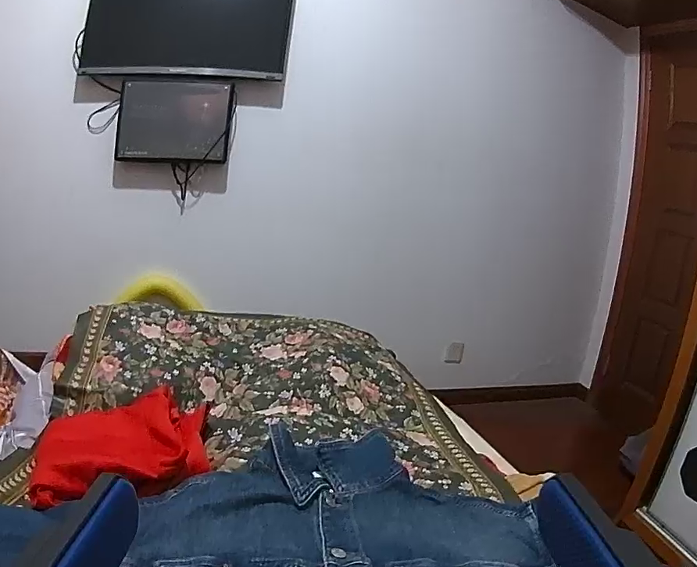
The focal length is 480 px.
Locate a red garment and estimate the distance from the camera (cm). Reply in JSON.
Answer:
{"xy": [125, 448], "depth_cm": 56.0}

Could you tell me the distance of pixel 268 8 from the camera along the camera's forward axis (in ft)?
4.95

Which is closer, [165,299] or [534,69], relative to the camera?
[165,299]

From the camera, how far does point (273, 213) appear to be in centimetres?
175.2

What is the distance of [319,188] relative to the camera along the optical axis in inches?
70.17

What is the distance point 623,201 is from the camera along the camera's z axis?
2161mm

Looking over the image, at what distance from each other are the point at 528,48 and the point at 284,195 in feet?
4.26

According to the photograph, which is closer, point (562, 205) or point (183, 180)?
point (183, 180)

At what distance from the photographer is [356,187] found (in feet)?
5.98

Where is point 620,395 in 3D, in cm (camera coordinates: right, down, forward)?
(137.7, 52.5, 209.8)

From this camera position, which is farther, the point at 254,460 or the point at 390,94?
the point at 390,94

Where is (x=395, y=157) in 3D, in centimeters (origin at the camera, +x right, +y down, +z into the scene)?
(18.5, -49.7, 183.9)

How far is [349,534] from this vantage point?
475mm

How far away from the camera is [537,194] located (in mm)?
2069

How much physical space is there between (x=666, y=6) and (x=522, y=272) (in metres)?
1.52

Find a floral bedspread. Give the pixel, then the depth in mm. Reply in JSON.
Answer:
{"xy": [258, 362], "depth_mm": 942}

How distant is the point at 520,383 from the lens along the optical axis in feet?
7.52

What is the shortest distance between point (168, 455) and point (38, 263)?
1.38 m

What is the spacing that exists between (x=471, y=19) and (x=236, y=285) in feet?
4.86
